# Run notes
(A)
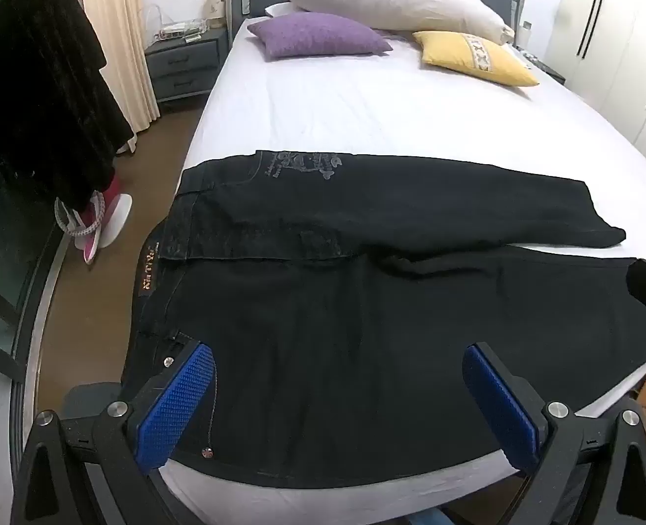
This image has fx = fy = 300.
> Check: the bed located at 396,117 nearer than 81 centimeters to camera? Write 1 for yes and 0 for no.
1
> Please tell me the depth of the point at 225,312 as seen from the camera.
About 30.1 centimeters.
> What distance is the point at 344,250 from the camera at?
It's about 34.6 centimeters away.
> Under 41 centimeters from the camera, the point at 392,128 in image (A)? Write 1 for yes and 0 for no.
0
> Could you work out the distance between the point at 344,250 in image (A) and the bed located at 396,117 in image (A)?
It comes to 42.4 centimeters.
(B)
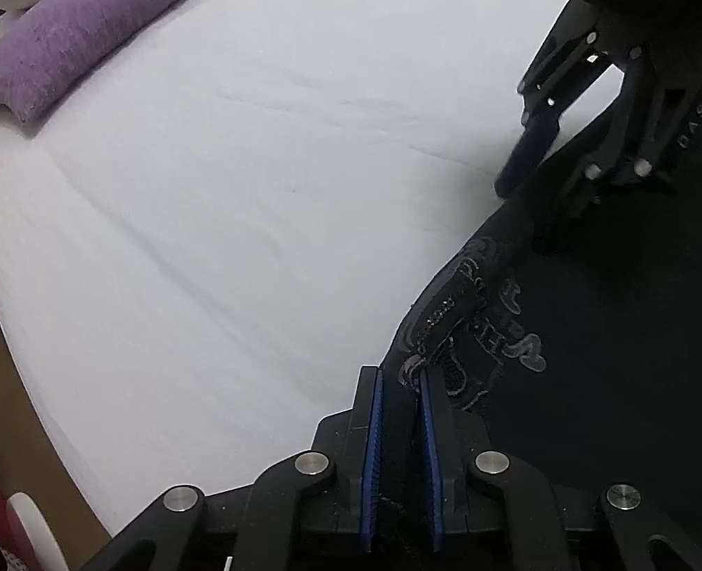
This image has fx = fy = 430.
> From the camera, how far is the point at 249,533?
Depth: 6.3 centimeters.
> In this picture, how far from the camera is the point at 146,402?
28.3 centimeters.
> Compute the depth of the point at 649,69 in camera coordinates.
Looks like 13.6 centimeters.
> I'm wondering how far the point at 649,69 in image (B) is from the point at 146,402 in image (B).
That's roughly 36.5 centimeters.
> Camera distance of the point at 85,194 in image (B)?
About 40.4 centimeters from the camera.
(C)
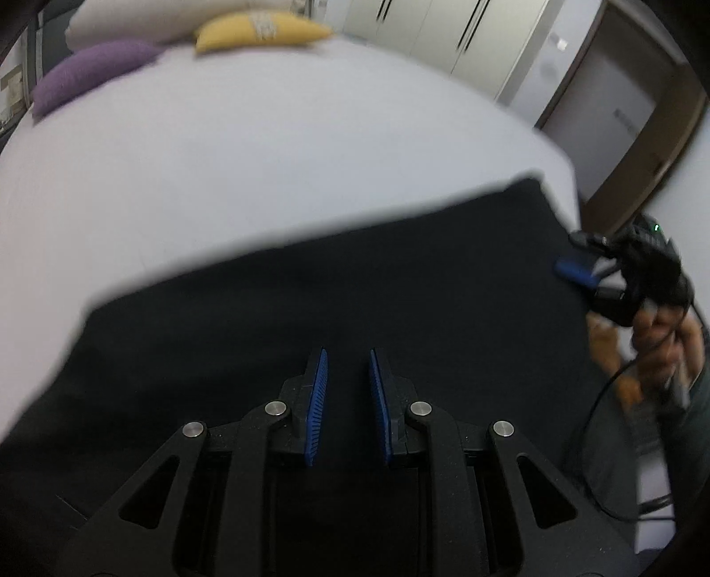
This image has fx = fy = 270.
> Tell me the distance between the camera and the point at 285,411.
Approximately 8.1 centimeters.
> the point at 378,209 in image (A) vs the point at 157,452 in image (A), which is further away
Farther: the point at 378,209 in image (A)
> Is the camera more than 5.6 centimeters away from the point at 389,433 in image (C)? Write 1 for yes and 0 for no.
1
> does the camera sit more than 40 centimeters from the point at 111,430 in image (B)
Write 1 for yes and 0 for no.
0
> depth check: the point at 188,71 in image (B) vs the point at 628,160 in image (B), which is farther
The point at 188,71 in image (B) is further away.
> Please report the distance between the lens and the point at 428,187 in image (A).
42.6 centimeters, roughly.
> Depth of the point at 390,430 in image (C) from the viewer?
7.6 centimeters, roughly.
